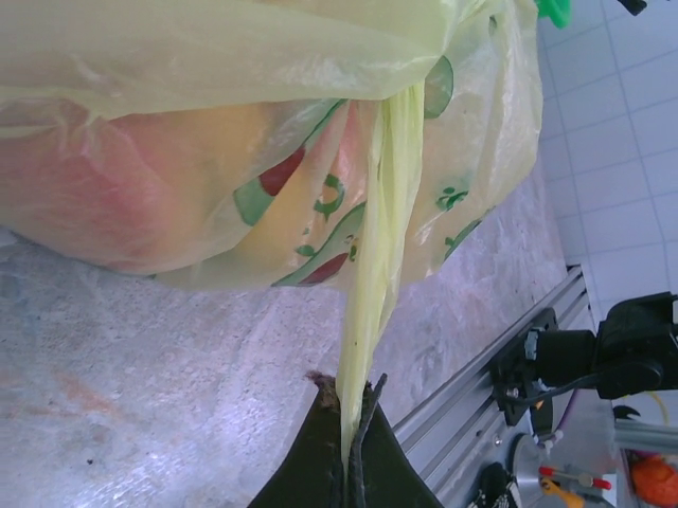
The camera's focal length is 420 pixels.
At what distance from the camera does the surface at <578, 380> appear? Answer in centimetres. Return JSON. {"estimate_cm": 41}
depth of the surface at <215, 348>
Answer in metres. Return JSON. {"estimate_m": 0.20}
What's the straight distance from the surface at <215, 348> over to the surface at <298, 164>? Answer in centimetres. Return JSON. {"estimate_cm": 12}
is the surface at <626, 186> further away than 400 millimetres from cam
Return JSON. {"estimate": true}
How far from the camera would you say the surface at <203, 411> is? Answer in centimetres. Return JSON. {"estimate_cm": 19}
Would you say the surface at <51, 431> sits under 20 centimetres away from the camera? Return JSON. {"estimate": true}
